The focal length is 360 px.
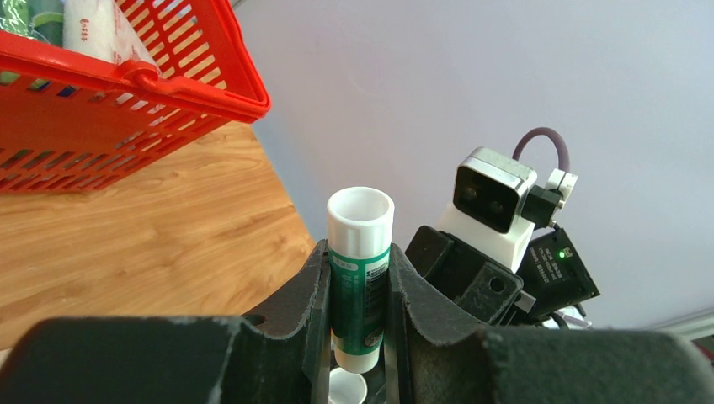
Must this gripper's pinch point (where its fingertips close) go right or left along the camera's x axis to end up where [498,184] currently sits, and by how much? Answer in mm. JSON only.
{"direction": "right", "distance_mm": 79}

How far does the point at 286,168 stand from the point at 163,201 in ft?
1.208

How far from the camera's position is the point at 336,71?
77.3 cm

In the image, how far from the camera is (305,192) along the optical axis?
2.779 ft

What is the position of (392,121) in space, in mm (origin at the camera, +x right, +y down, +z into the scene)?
(61, -175, 760)

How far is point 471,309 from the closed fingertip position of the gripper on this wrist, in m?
0.088

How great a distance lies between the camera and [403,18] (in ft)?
2.347

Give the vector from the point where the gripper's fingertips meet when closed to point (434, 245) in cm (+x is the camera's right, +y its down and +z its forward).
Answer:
(4.4, 0.7, 7.1)

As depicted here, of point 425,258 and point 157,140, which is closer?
point 425,258

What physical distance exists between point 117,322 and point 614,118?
0.788 meters

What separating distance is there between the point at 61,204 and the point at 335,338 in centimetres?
41.1

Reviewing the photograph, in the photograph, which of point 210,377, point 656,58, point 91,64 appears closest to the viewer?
point 210,377

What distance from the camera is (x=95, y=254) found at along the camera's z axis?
0.393 m

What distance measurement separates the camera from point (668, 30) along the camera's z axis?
597mm

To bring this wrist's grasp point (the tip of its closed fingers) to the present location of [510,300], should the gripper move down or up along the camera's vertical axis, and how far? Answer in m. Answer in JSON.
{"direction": "down", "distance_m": 0.034}

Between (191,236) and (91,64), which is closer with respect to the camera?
(91,64)

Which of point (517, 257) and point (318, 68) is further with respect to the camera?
point (318, 68)

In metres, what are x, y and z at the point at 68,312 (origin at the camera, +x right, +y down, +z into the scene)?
(-0.285, 0.104, 0.347)

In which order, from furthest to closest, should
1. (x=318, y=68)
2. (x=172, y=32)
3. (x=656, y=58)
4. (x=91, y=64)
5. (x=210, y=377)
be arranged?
1. (x=318, y=68)
2. (x=656, y=58)
3. (x=172, y=32)
4. (x=91, y=64)
5. (x=210, y=377)

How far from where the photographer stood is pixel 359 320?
11.6 cm

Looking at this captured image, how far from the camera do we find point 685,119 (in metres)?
0.613

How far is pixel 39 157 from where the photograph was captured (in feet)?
0.996

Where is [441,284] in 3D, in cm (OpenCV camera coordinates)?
(4.8, 4.9, 22.3)

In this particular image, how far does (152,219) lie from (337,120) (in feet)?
1.434

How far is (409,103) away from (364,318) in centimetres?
67.9

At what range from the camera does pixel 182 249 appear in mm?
494

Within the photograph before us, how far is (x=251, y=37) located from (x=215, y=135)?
287 millimetres
